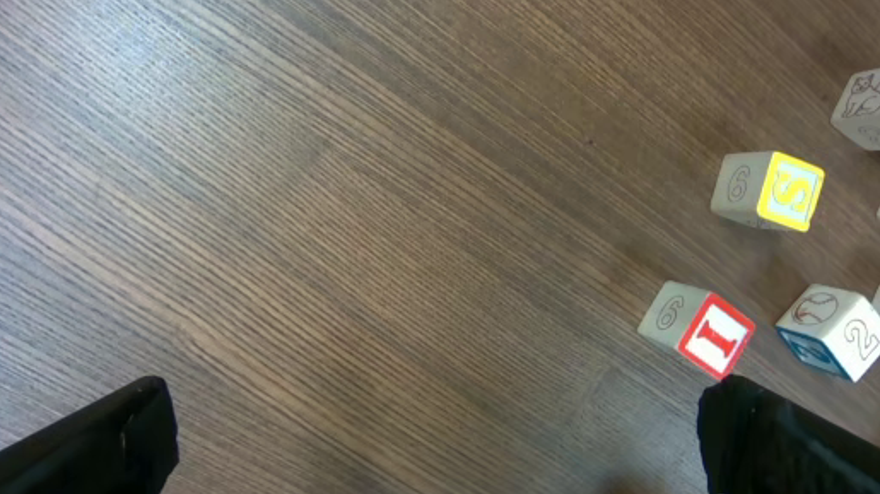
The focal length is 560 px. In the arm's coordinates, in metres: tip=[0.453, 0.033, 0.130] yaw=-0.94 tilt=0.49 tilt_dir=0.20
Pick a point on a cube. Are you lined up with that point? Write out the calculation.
Cube: pixel (834, 334)
Going straight down, the gripper lands at: (371, 285)
Error right in the picture: about 0.209 m
Error up in the picture: about -0.023 m
Picture right, in the arm's axes = (cos(yaw), sin(yaw)) = (cos(-0.94), sin(-0.94)) = (0.590, -0.808)
Picture up, in the arm's axes = (-sin(yaw), cos(yaw)) = (0.808, 0.590)
Move = error right * picture right + error up * picture up = 0.209 * (0.590, -0.808) + (-0.023) * (0.808, 0.590) = (0.105, -0.182) m
New position = tip + move = (0.453, 0.033) + (0.105, -0.182) = (0.558, -0.149) m
Length of the move = sqrt(0.105^2 + (-0.182)^2) = 0.210 m
Lined up (within 0.02 m)? 0.210 >= 0.02, so no
